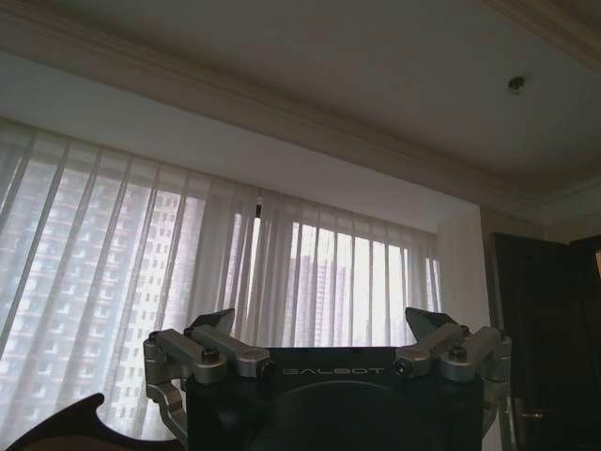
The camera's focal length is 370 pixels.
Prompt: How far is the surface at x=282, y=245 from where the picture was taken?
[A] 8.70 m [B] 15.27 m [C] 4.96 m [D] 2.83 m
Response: [D]

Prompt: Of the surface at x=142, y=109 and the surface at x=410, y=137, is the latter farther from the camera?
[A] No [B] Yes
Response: [B]

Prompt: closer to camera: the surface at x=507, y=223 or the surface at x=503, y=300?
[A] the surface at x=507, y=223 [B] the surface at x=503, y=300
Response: [B]

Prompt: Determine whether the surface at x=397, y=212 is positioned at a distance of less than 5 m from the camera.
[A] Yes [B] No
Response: [A]

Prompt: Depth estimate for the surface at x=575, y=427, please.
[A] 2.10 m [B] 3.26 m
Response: [A]

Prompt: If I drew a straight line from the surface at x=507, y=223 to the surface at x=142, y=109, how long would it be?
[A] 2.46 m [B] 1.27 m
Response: [A]

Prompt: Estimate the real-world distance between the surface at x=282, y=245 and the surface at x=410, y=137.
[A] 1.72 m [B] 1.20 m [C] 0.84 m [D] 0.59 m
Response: [B]

